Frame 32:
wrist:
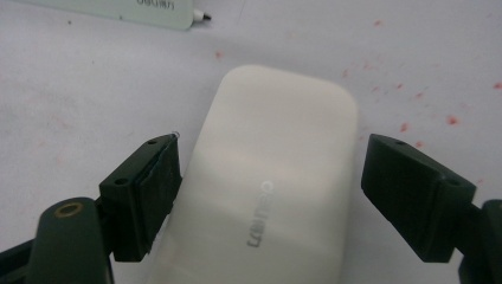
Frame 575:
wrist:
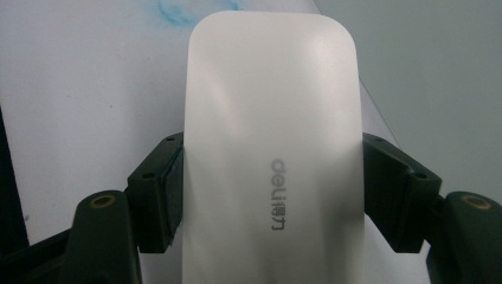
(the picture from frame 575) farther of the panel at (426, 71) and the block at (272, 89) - the panel
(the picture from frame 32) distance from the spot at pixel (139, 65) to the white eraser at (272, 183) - 10.3 cm
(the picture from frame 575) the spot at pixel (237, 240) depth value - 8.4 cm
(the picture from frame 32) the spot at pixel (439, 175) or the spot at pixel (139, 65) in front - the spot at pixel (439, 175)
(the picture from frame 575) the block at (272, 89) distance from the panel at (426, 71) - 10.8 cm
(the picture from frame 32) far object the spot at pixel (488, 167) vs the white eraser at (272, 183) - the spot at pixel (488, 167)
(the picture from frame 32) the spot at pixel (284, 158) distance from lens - 8.8 cm
